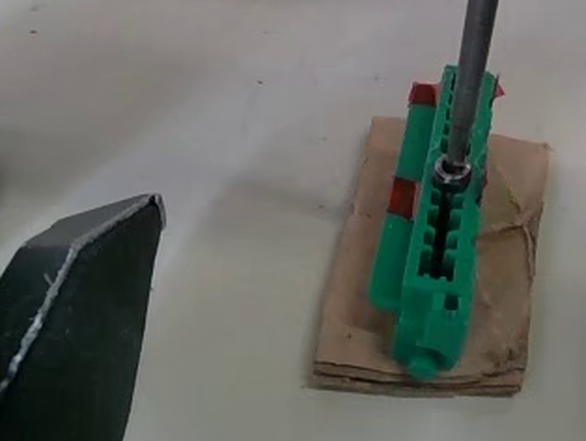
The estimated distance from the small green-and-tan box at pixel (435,241) to the point at (381,32) is 63mm.
Straight-line distance, the point at (202,234) to the point at (377,430): 39mm.
Seen from the camera, the small green-and-tan box at pixel (435,241) lies at a depth of 89mm.
The camera is separated from the point at (28,15) by 148mm.
